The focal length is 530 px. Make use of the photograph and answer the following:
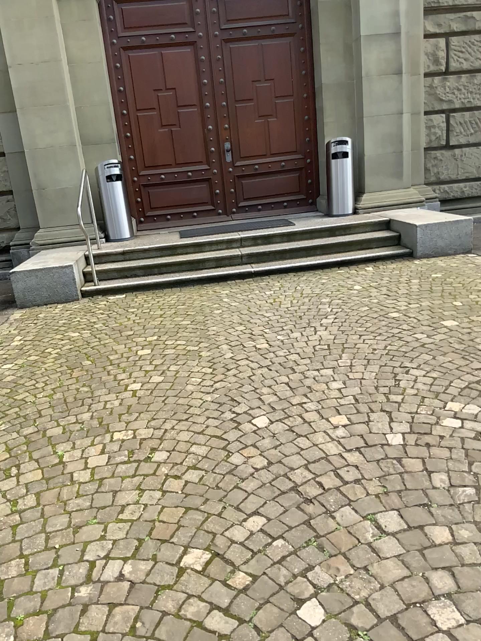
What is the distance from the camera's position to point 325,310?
4.59m

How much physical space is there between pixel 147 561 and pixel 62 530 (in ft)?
1.44

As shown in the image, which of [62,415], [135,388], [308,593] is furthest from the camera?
[135,388]

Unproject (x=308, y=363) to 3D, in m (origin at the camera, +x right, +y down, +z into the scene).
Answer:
(0.46, 0.33, 3.56)

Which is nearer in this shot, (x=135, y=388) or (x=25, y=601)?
(x=25, y=601)

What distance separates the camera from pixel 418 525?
197 cm

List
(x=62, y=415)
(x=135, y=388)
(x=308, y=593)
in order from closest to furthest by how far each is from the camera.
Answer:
(x=308, y=593) < (x=62, y=415) < (x=135, y=388)

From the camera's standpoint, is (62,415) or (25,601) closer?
(25,601)

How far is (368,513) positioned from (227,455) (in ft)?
2.48

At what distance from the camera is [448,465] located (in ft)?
7.54

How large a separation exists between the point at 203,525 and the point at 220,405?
1.04m

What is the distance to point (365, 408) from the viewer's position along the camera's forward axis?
2875 mm

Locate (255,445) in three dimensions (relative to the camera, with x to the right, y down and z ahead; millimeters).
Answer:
(80, 654, 2637)

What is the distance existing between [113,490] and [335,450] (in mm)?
1038

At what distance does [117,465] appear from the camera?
2.57 metres

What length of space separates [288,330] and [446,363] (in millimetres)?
1290

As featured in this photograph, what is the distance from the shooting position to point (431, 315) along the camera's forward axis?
413 centimetres

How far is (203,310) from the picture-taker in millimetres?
4988

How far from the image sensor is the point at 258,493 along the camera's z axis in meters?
2.27

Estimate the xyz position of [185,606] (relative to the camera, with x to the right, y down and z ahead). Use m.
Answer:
(-0.18, 0.95, 1.73)

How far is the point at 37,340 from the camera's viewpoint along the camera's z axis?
15.3ft

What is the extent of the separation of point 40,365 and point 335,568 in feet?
9.61
